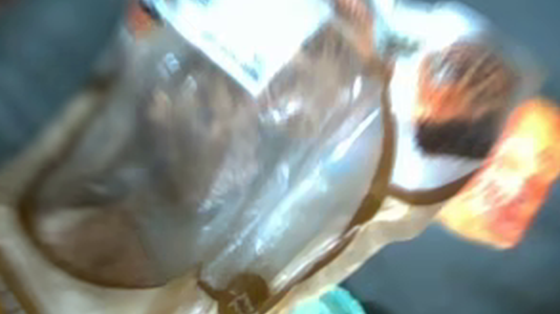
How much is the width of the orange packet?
Approx. 2.5 centimetres
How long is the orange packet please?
Approx. 5.4 centimetres
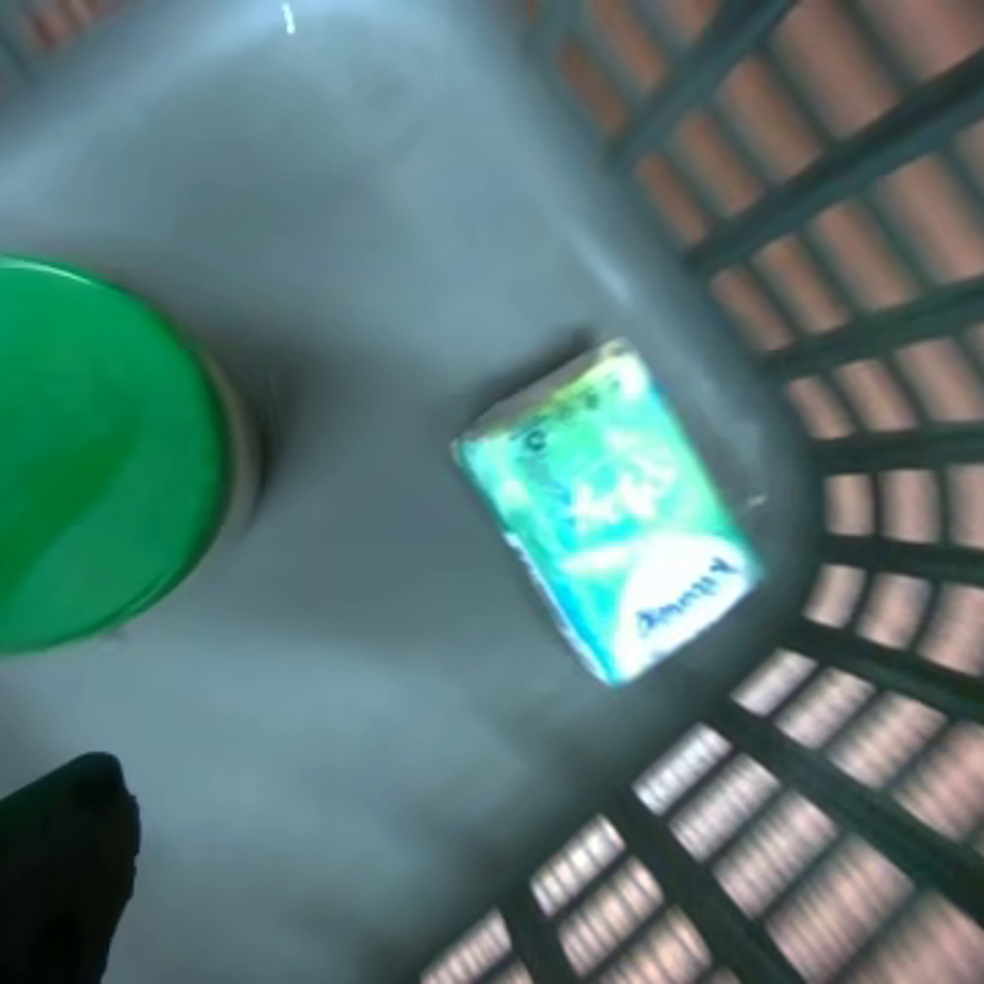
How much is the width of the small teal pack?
Approx. 5.0 centimetres
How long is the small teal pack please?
Approx. 7.5 centimetres
